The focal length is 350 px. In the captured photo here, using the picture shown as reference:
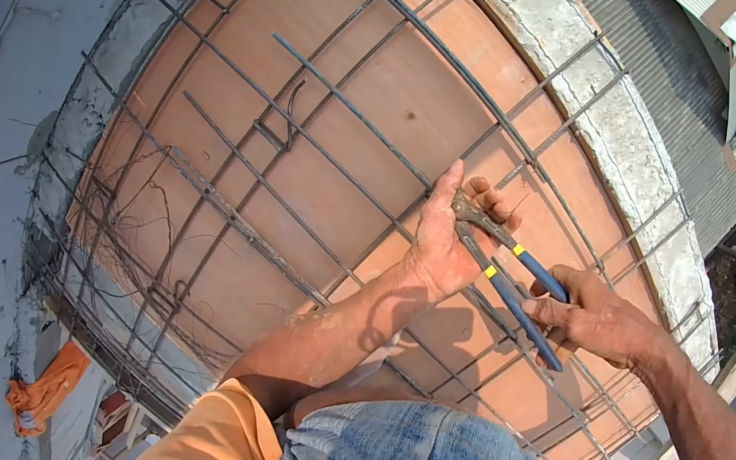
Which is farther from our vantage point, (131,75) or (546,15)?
(131,75)

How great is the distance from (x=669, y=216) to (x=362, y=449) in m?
0.523

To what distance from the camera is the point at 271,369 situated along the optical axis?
0.303m

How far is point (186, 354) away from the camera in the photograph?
495mm

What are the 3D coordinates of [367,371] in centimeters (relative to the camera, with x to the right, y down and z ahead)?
(-0.3, 18.7, 44.2)

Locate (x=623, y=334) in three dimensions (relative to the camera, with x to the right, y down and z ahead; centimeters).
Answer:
(19.6, 7.7, 21.0)

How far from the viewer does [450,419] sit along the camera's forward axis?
14.6 cm

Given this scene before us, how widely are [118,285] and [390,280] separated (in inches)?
17.25

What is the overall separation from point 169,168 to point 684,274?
2.586 feet

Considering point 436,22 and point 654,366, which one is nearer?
point 654,366

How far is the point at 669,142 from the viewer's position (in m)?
3.920

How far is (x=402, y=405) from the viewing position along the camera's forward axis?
6.64 inches

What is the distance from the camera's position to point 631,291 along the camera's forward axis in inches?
17.32

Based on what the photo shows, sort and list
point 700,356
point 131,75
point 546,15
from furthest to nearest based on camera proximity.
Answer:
point 700,356 → point 131,75 → point 546,15

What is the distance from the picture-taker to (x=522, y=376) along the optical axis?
19.13 inches

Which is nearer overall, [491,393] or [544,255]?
[544,255]

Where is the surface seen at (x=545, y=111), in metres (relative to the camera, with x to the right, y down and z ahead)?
(0.209, -0.151, 0.373)

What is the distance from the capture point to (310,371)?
31.0 centimetres

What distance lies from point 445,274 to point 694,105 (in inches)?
247.22

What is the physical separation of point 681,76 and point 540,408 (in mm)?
5954

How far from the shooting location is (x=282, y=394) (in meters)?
0.305

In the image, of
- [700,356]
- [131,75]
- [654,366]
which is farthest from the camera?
[700,356]

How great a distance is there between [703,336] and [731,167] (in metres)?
6.697
